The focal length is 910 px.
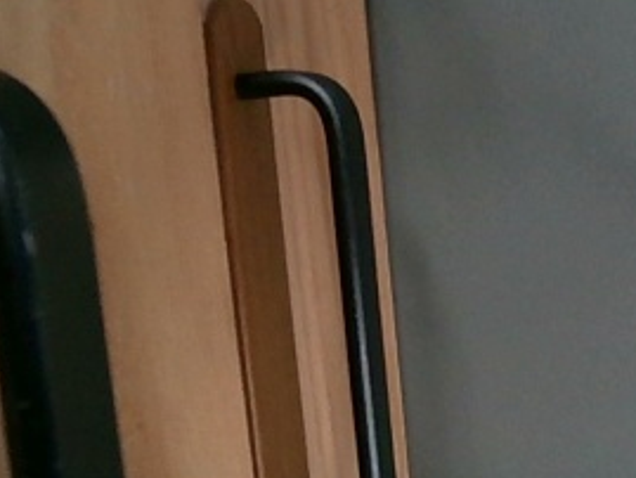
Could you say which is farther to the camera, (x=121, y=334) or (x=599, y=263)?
(x=599, y=263)

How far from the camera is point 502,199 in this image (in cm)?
36.0

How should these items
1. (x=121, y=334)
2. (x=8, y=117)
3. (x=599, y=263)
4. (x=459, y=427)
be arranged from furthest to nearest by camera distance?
1. (x=459, y=427)
2. (x=599, y=263)
3. (x=121, y=334)
4. (x=8, y=117)

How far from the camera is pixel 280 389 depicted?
0.255m

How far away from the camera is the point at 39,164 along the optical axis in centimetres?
11.9

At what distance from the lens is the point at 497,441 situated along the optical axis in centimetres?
37.6

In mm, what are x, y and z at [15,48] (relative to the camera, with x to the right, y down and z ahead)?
(-53, -34, 170)

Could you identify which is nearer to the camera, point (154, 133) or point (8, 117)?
point (8, 117)

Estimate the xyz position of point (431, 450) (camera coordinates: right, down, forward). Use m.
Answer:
(0.049, 0.091, 0.389)

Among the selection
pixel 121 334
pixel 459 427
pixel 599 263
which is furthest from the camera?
pixel 459 427

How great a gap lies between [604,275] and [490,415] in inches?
3.01

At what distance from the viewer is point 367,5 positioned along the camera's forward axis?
370 millimetres

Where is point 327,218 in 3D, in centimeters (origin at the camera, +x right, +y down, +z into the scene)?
(0.4, -0.7, 29.5)

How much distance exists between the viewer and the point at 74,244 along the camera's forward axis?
12.1 centimetres

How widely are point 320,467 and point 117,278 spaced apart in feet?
0.362

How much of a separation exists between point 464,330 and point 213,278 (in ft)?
0.564

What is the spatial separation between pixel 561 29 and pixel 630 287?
10.4 centimetres

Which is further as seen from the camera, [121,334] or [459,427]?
[459,427]

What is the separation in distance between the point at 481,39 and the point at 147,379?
0.700ft

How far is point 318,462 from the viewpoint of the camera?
274mm

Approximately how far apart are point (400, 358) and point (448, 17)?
143mm

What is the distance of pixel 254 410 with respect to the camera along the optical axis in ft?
0.790

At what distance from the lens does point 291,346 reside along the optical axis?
0.263 metres
